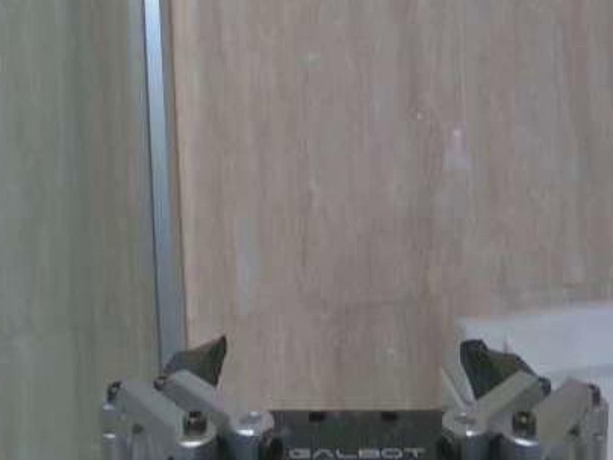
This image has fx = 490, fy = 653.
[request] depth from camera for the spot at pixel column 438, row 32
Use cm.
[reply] approx. 62.1 centimetres
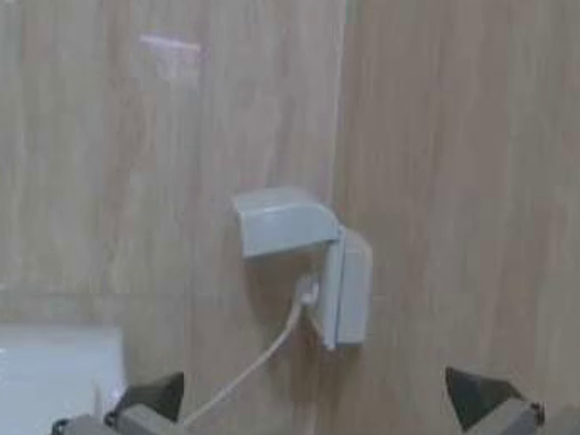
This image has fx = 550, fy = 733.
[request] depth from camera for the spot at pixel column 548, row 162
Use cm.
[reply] approx. 30.9 centimetres
